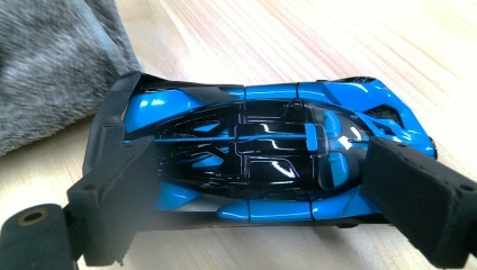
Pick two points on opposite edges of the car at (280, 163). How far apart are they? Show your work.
Physical span ~ 6.1 cm
Endpoints: (280, 84), (280, 222)
Span in pixels = 222 - 84 = 138 px
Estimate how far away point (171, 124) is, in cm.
10.6
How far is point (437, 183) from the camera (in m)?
0.06
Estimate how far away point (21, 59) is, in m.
0.10
